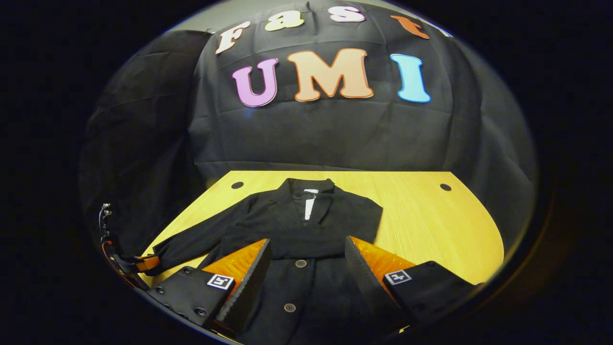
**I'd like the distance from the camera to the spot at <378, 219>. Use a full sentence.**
In camera coordinates, the spot at <378, 219> has a depth of 37.5 cm.

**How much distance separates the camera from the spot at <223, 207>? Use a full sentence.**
The spot at <223, 207> appears at a camera distance of 50.4 cm.

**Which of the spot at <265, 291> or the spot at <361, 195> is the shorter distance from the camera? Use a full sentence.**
In the depth comparison of the spot at <265, 291> and the spot at <361, 195>, the closer one is the spot at <265, 291>.

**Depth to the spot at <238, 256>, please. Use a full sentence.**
The distance from the camera to the spot at <238, 256> is 10.7 cm.

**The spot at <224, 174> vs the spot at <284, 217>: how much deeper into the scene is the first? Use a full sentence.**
Measured from the camera, the spot at <224, 174> sits behind the spot at <284, 217> by 61.0 cm.

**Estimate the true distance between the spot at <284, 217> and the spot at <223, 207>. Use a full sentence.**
The vector from the spot at <284, 217> to the spot at <223, 207> has a length of 24.1 cm.

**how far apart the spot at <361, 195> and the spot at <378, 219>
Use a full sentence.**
The 3D distance between the spot at <361, 195> and the spot at <378, 219> comes to 13.8 cm.

